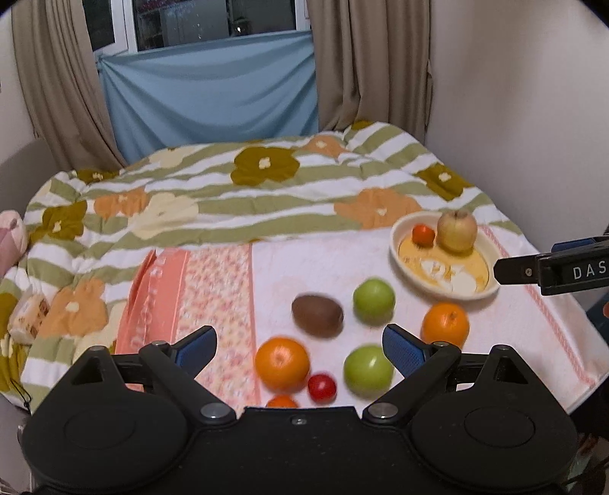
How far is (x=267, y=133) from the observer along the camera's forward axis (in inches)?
57.26

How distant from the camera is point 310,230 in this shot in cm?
77.3

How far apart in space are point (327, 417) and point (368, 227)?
0.762m

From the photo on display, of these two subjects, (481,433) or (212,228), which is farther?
(212,228)

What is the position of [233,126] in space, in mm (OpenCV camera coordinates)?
(-357, -756, 1389)

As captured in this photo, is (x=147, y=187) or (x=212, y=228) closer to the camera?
(x=212, y=228)

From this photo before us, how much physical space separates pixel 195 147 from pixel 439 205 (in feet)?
3.339

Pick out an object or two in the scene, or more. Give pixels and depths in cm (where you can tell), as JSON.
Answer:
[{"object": "yellowish apple", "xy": [457, 231], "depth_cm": 39.3}, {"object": "small red tomato", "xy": [322, 387], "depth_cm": 27.0}, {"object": "kiwi", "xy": [317, 315], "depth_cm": 32.6}, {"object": "plate", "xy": [404, 263]}, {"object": "pink towel", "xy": [327, 263], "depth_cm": 43.2}, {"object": "small tangerine", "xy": [423, 235], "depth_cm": 42.7}]

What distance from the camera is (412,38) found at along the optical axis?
40.35 inches

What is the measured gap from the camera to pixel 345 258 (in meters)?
0.438

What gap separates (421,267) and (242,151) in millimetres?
902

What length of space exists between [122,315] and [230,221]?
1.830 ft

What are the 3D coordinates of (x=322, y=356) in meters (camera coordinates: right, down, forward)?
(0.028, 0.107, 0.321)

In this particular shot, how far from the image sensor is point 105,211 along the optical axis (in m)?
0.847

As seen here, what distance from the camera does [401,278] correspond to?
40.2 cm

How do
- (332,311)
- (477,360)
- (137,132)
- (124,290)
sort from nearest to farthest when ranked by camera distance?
1. (477,360)
2. (332,311)
3. (124,290)
4. (137,132)

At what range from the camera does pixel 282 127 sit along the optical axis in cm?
145.1

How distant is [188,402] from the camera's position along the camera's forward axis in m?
0.064
